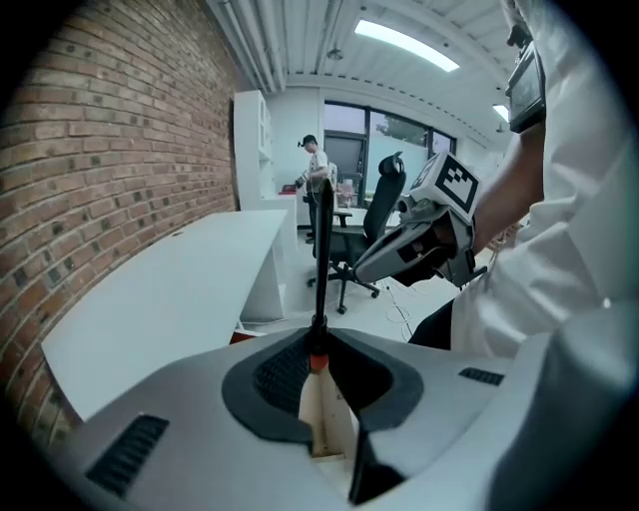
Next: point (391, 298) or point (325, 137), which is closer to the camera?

point (391, 298)

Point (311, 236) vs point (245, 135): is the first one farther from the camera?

yes

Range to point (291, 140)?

2.40 m

